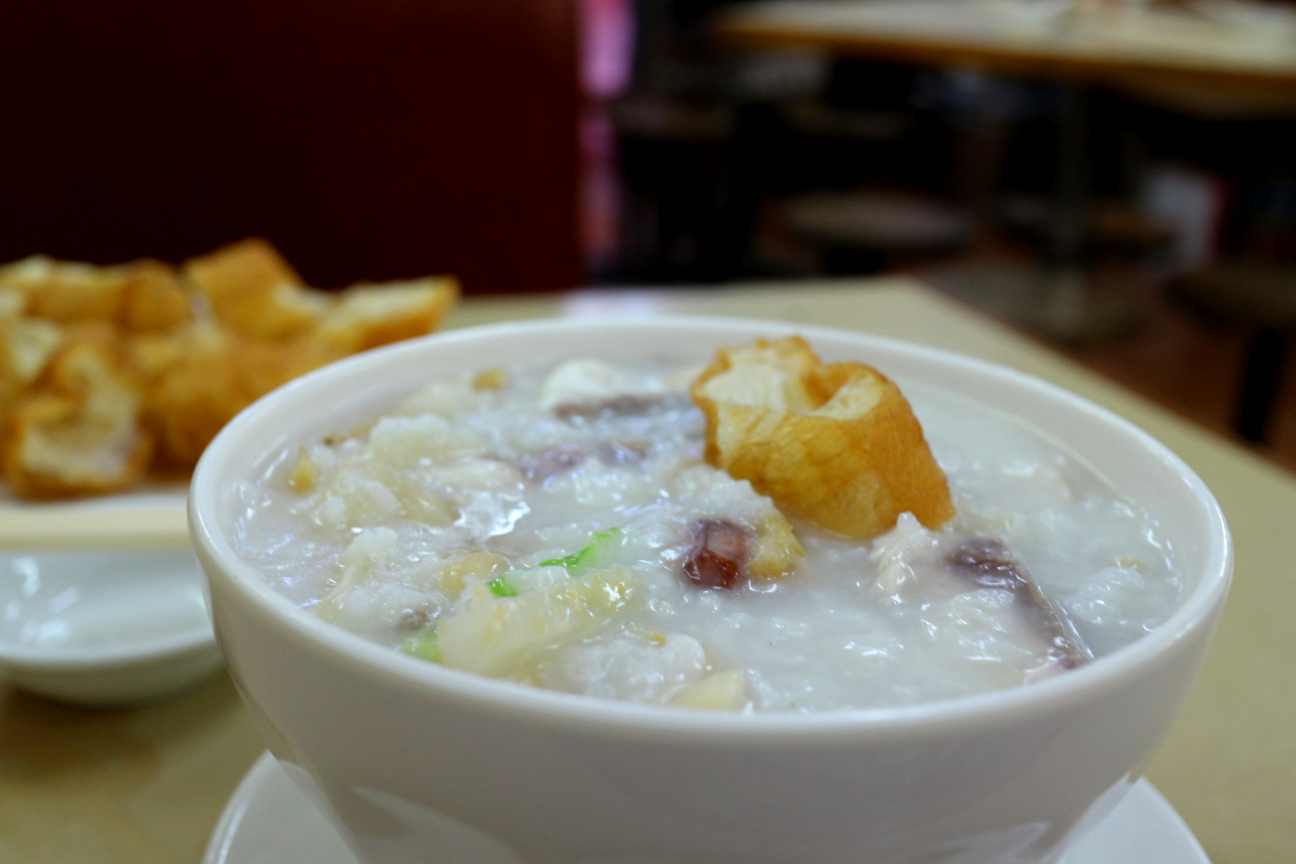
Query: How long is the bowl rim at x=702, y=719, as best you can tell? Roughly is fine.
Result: 15cm
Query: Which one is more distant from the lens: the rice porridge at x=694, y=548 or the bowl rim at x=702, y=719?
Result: the rice porridge
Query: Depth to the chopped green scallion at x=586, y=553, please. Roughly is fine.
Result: 28cm
